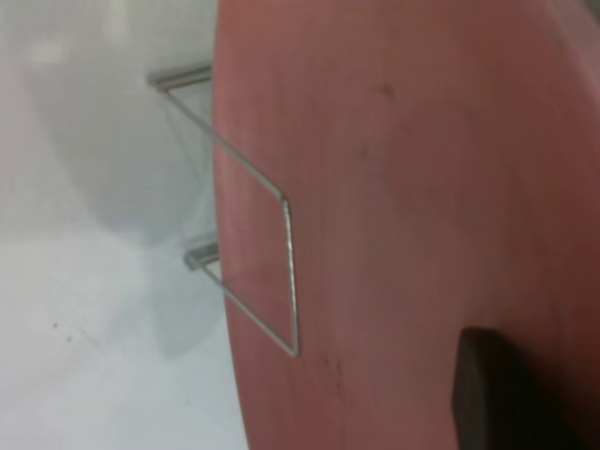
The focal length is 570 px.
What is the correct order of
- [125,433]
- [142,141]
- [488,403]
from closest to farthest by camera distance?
[488,403] < [142,141] < [125,433]

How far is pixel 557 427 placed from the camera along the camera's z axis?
0.089 metres

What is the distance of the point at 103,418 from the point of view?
28.6 cm

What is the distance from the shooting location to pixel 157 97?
240mm

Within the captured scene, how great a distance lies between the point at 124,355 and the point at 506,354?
0.212 metres

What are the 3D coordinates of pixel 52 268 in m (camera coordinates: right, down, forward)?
(-0.103, 0.017, 0.245)

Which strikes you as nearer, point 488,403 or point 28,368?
point 488,403

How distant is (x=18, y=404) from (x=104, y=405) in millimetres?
40

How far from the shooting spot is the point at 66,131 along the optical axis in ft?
0.745

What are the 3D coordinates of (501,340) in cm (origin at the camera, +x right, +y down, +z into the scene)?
(4.2, 2.3, 11.7)

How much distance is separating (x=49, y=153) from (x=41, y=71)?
0.031 metres

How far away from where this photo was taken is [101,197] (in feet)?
0.801

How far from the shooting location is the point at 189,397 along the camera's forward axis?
1.017 feet

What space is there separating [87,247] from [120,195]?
0.027 metres

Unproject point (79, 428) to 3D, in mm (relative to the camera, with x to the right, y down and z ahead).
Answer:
(-105, 98, 281)

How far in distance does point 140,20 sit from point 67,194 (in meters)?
0.076

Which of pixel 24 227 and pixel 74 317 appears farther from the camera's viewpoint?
pixel 74 317

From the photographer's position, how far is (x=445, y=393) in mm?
179

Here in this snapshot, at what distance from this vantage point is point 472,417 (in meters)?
0.111

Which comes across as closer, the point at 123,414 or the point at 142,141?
the point at 142,141

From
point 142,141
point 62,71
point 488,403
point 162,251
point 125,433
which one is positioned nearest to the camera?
point 488,403

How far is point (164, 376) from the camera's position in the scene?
11.66 inches

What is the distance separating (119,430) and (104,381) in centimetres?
3.4
